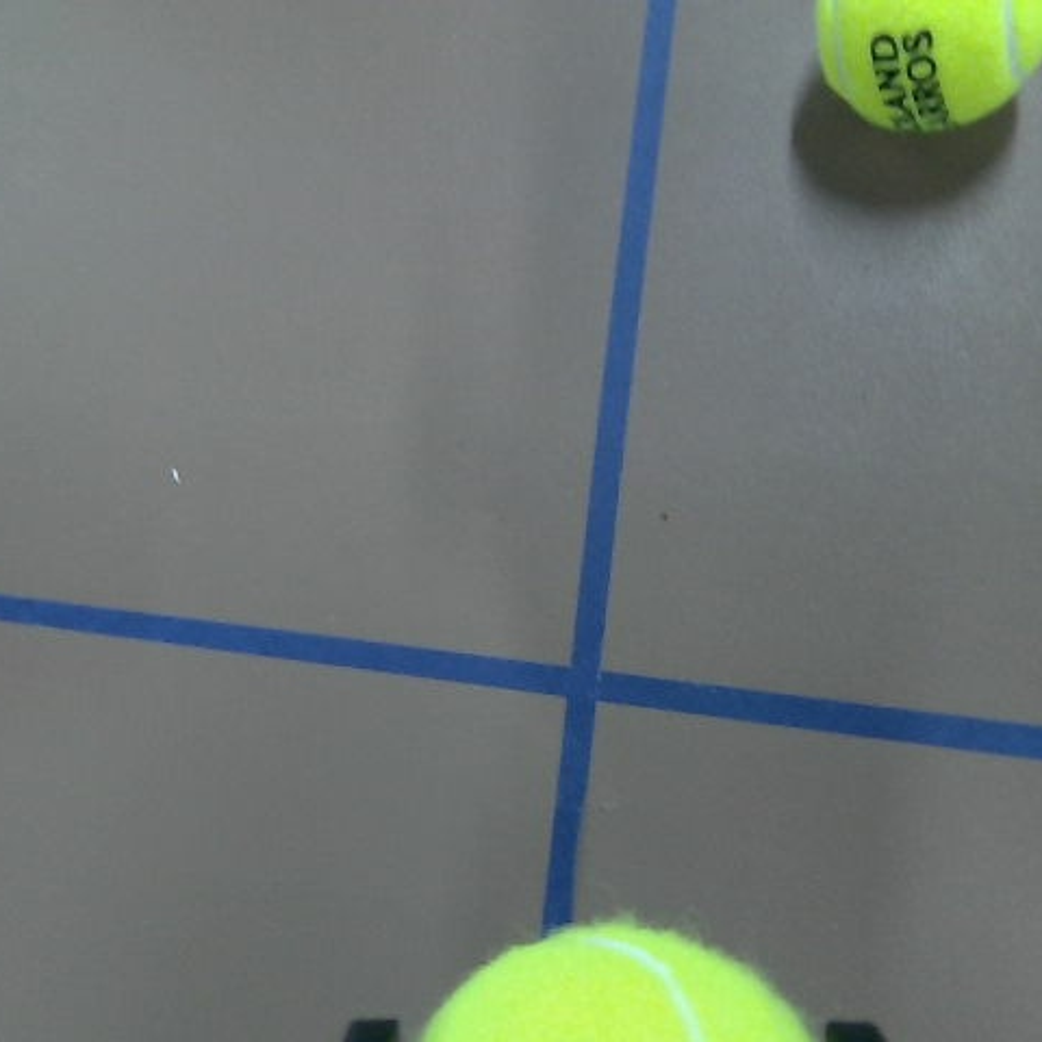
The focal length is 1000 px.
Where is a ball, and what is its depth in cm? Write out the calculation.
Location: (923, 66)
Endpoints: (821, 66), (1036, 66)
Size in the image = 1036 - 821 = 215 px
Physical size ≈ 6.2 cm
Depth = focal length · physical size / size in the image = 1000 · 6.2 / 215 = 28.8 cm
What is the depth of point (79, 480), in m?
0.403
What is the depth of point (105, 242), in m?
0.416
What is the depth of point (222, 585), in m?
0.381
